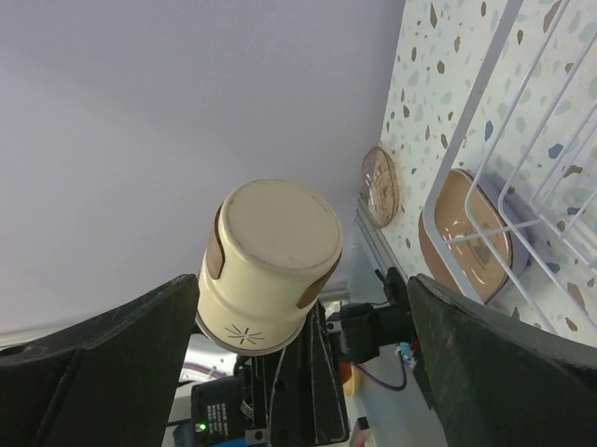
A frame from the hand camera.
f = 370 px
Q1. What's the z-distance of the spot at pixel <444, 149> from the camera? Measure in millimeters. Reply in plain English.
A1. Looking through the camera, the spot at pixel <444, 149> is about 478 millimeters away.

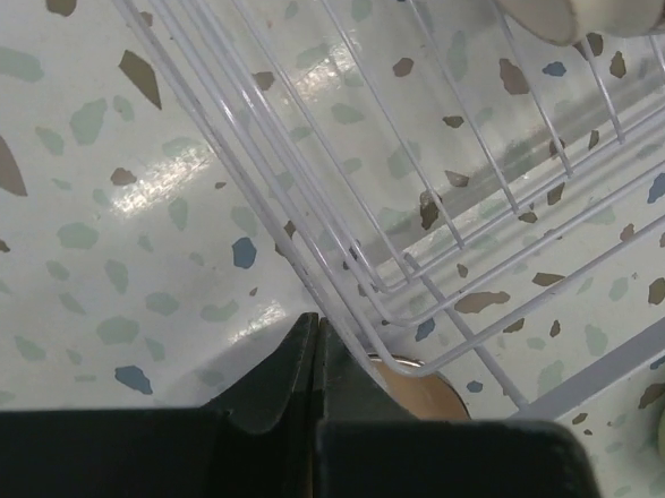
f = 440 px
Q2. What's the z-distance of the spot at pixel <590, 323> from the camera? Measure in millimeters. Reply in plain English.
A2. Looking through the camera, the spot at pixel <590, 323> is about 248 millimeters away.

